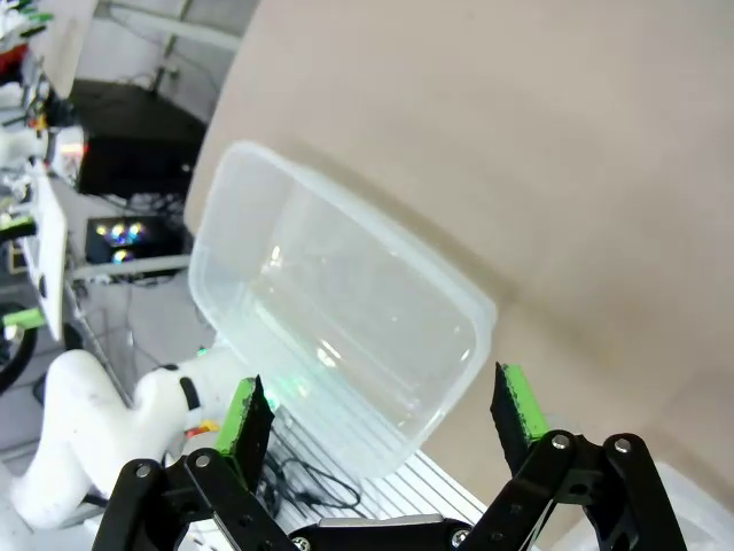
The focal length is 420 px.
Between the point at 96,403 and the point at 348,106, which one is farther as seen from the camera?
the point at 96,403

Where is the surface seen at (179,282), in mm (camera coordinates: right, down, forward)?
(-1055, -8, 2193)

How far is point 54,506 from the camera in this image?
18.00 inches

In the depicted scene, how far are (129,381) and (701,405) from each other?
337.5cm

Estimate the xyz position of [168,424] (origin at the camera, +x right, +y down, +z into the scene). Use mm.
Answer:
(-307, 216, 571)

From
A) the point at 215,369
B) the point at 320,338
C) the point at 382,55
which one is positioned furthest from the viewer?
the point at 215,369

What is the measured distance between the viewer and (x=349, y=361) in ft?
1.59

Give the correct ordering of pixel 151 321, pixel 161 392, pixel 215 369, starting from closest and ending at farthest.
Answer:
pixel 161 392, pixel 215 369, pixel 151 321

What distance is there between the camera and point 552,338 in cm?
35.3

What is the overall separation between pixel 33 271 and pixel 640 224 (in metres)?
2.27

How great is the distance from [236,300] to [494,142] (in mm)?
366

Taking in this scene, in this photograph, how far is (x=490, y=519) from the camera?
7.2cm

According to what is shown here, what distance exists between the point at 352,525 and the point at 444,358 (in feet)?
1.16

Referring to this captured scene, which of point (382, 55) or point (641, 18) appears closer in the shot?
point (641, 18)

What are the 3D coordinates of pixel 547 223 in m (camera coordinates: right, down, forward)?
(0.159, -0.054, 0.343)

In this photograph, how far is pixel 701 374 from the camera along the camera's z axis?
27.5 cm

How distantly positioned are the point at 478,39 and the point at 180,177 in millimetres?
1571

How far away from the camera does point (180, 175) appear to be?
160.8 cm

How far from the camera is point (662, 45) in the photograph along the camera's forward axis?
0.25 m

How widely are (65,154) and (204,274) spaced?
1.29 m

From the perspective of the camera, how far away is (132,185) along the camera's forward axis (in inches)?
56.66

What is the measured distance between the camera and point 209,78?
1.74m

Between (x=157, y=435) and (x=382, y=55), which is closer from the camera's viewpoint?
(x=382, y=55)
